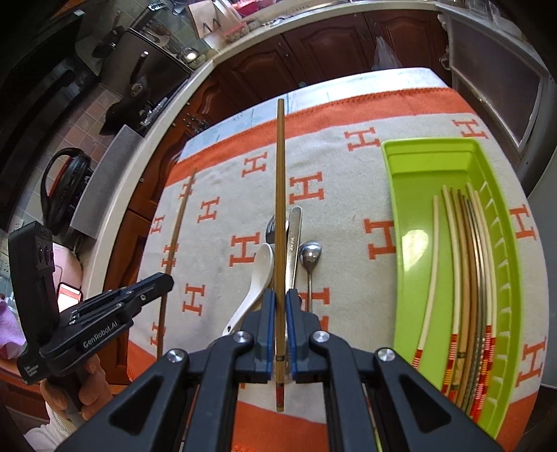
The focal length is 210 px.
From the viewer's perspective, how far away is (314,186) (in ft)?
0.856

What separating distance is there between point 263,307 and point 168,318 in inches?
11.02

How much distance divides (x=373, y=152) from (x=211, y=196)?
10.60 inches

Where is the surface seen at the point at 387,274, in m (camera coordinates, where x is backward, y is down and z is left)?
(-0.182, 0.032, -0.103)

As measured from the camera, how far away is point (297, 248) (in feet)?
0.771

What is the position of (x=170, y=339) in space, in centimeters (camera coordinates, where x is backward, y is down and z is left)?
(-28.0, 15.8, 17.3)

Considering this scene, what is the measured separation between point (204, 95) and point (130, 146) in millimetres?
412

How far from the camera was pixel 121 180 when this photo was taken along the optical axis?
464mm

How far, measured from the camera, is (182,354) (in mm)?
66

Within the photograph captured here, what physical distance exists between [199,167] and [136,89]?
555 millimetres

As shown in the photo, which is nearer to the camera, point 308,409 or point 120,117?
point 308,409

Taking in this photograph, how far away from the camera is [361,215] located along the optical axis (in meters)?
0.217

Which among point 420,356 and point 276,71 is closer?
point 420,356

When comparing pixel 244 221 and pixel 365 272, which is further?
pixel 244 221

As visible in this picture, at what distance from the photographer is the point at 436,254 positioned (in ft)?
0.525

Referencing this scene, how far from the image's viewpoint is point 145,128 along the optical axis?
1.880ft

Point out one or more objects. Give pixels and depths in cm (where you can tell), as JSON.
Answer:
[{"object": "green tray", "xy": [397, 209]}, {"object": "metal handle", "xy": [293, 229], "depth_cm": 24.8}, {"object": "lighter bamboo chopstick", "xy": [279, 195], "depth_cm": 13.8}, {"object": "fork", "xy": [271, 226]}, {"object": "white spoon", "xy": [259, 275], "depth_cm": 23.9}, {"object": "small metal spoon", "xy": [310, 256], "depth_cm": 22.4}]

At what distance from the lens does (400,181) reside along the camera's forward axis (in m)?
0.205
